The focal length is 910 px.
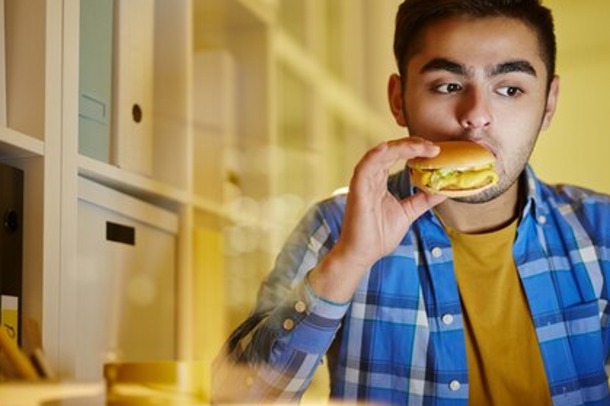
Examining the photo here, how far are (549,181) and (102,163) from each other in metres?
2.40

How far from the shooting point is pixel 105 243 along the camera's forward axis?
1.49m

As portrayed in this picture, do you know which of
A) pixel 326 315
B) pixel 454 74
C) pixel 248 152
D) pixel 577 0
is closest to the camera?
pixel 326 315

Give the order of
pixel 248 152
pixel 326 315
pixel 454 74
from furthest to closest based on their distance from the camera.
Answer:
pixel 248 152 → pixel 454 74 → pixel 326 315

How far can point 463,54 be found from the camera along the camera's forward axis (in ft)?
5.08

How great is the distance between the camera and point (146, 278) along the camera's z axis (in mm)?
1605

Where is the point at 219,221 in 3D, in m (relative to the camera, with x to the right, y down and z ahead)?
(-0.18, 0.04, 1.91)

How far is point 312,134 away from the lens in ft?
8.26

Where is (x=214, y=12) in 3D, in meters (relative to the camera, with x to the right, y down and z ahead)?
(-0.20, -0.41, 1.97)

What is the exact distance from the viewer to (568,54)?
12.0ft

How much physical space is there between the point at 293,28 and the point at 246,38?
665mm

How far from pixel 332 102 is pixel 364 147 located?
7.6 inches

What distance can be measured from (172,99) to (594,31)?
8.20 feet

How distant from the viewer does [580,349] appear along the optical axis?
4.98 feet

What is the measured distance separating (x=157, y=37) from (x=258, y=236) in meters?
0.71

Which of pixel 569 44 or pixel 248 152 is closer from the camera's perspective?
pixel 248 152

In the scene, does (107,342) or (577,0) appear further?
(577,0)

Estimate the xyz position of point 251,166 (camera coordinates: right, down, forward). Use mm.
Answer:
(-128, -86, 2154)

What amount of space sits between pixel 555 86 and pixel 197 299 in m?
0.80

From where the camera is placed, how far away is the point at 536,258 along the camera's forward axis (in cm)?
153

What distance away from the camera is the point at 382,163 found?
1313mm

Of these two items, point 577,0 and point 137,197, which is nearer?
point 137,197

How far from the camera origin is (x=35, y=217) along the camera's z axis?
50.5 inches
